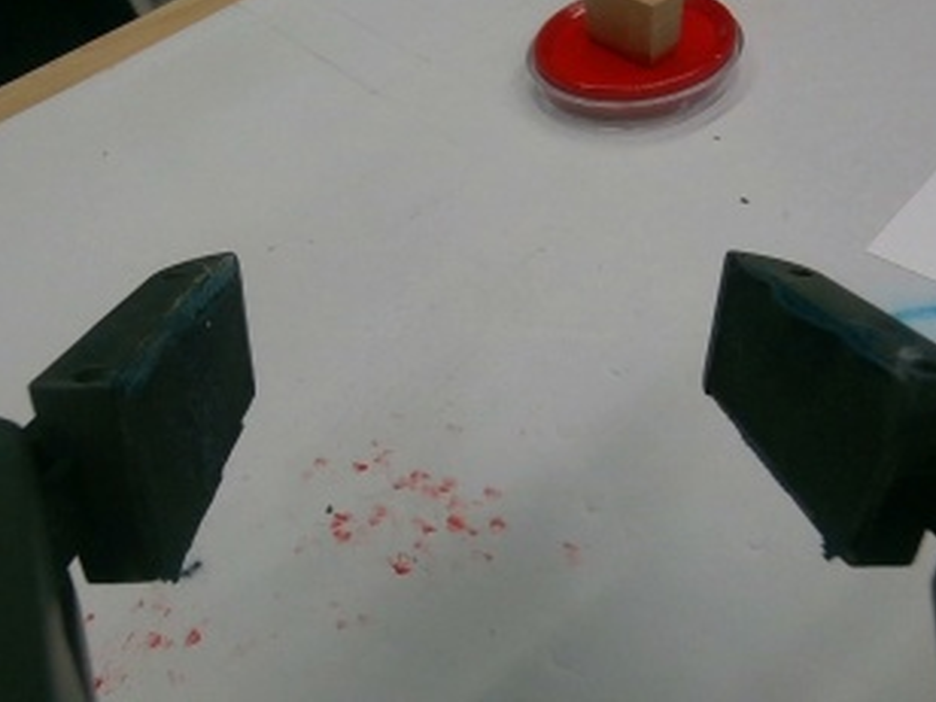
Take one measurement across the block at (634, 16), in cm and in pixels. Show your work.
True span ≈ 3.6 cm
Opposite edges: (588, 16), (682, 16)
Span in pixels = 682 - 588 = 94 px
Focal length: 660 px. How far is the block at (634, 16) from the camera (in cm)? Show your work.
Depth = focal length * true span / span in pixels = 660 * 3.6 / 94 = 25.3 cm
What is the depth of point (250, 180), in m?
0.27
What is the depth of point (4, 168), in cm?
31.2
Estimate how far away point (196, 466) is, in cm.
8.6
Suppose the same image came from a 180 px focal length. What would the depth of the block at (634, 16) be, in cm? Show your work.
Depth = focal length * true span / span in pixels = 180 * 3.6 / 94 = 6.9 cm
